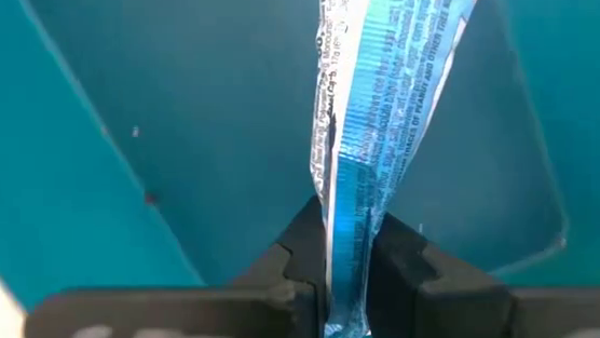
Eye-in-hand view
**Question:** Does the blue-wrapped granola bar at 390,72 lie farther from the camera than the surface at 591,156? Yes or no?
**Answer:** no

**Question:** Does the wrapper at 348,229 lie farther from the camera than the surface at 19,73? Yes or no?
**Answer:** no

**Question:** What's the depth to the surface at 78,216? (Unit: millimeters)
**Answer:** 120 millimeters

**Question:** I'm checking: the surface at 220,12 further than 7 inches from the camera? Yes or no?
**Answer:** no

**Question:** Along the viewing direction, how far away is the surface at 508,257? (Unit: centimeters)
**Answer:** 16.4 centimeters

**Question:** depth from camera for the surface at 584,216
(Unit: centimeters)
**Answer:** 14.2 centimeters

